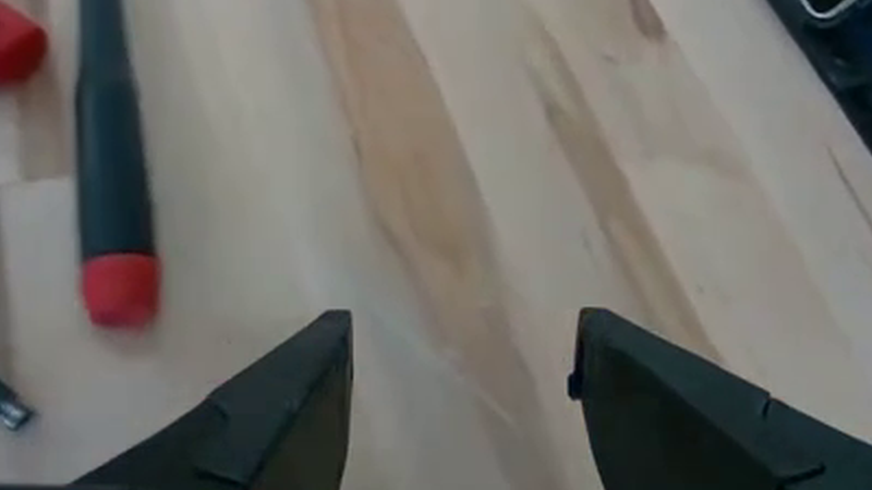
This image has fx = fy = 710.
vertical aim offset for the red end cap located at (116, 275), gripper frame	up by 2 millimetres
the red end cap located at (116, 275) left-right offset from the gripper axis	left by 63 millimetres
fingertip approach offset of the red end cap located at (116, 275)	19 millimetres
